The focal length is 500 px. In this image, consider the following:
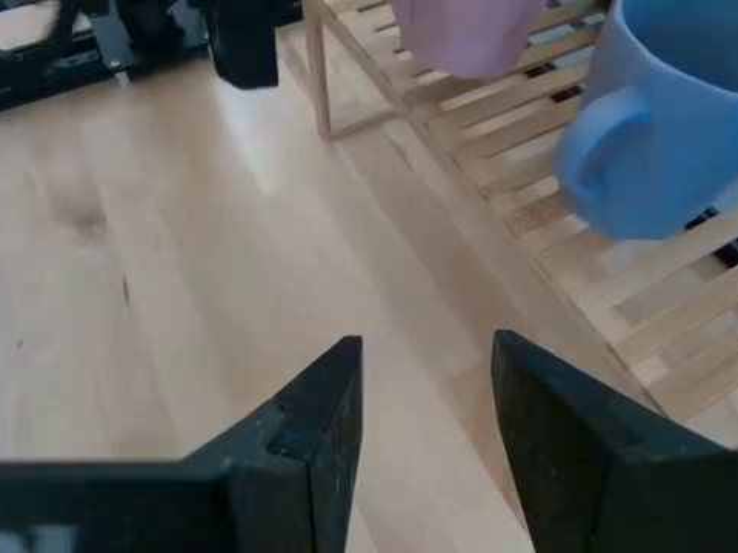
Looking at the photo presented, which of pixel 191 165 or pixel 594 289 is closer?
pixel 594 289

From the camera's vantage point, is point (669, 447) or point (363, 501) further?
point (363, 501)

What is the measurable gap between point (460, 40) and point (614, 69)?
72 mm

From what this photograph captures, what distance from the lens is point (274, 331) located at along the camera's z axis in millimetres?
408

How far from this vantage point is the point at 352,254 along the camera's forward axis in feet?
1.462

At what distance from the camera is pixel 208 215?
470 mm

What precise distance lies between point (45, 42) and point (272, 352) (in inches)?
18.49

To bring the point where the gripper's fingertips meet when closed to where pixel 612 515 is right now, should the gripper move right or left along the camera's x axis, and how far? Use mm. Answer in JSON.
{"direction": "right", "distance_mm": 17}

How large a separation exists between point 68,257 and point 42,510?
480mm

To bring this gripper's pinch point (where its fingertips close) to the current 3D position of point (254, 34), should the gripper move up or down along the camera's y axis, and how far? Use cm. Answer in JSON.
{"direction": "up", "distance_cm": 9.6}

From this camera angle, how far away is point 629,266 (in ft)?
0.785

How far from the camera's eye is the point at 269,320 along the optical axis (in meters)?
0.413

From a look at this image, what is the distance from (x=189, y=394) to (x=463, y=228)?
27.0cm

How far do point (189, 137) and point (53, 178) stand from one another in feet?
0.450

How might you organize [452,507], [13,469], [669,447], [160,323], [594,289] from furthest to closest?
[160,323], [452,507], [594,289], [669,447], [13,469]

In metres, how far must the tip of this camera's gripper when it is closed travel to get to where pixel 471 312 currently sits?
0.313

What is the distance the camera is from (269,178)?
49.2 centimetres

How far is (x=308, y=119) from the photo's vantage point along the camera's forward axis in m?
0.535

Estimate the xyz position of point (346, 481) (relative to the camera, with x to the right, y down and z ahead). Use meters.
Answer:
(-0.004, 0.034, 0.083)

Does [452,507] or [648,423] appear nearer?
[648,423]

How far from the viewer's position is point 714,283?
233 millimetres

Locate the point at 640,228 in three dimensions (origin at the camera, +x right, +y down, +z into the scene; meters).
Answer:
(0.130, -0.023, 0.236)

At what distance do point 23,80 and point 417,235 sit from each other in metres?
0.455

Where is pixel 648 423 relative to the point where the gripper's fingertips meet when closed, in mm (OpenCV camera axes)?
(25, 2, -42)

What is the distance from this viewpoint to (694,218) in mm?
237

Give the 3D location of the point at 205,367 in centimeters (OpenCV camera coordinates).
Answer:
(-12.7, 7.1, 39.2)

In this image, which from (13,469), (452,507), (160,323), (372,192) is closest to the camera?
(13,469)
